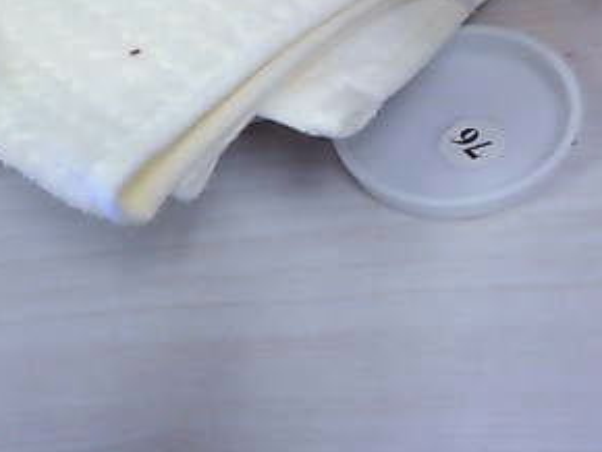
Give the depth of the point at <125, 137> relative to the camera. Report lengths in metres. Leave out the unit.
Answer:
0.193
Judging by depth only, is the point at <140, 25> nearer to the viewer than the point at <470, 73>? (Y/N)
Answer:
Y
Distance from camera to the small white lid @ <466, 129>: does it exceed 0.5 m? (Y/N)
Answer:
N
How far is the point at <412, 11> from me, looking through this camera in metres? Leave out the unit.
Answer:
0.233
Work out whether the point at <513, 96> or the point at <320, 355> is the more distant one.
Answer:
point at <513, 96>
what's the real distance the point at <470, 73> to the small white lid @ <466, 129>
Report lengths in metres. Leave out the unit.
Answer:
0.022
